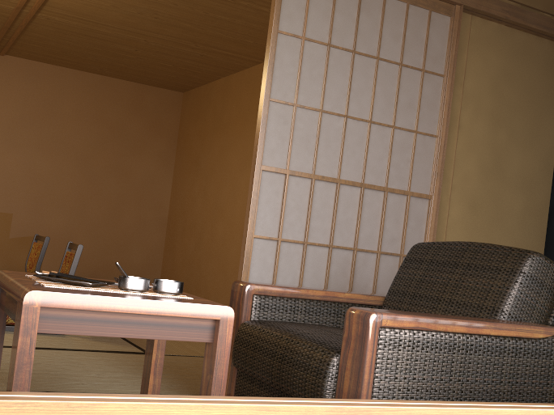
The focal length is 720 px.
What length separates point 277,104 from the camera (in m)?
3.79

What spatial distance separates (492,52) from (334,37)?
38.1 inches

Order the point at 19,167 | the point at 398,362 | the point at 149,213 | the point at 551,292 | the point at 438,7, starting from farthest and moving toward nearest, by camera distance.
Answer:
the point at 149,213 > the point at 19,167 > the point at 438,7 > the point at 551,292 > the point at 398,362

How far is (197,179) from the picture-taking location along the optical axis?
27.6ft

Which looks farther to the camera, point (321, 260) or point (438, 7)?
point (321, 260)

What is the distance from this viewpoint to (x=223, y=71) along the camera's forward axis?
7825 mm

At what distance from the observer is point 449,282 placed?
258 centimetres

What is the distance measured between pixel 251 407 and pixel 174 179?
8028 millimetres

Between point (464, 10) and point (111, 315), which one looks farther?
point (464, 10)

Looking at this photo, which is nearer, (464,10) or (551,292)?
(551,292)

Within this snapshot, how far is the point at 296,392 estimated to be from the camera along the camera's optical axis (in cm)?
212

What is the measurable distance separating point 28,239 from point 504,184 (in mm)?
6079

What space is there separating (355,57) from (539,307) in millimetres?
2428

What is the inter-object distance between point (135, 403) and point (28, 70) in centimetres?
791

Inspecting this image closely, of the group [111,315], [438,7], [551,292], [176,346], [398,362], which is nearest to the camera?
[111,315]

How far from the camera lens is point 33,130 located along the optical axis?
27.2ft

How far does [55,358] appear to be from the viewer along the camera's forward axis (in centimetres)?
340

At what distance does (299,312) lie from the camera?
267cm

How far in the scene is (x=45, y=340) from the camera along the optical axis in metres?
3.87

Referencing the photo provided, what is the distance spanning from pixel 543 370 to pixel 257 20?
4355mm

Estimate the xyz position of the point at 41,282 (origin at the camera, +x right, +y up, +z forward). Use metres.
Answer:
(-0.61, -0.19, 1.82)

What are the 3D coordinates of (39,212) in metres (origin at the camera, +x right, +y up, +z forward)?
(-2.81, -0.06, 8.33)

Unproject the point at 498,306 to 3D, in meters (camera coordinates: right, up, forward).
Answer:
(0.71, -0.32, 2.35)
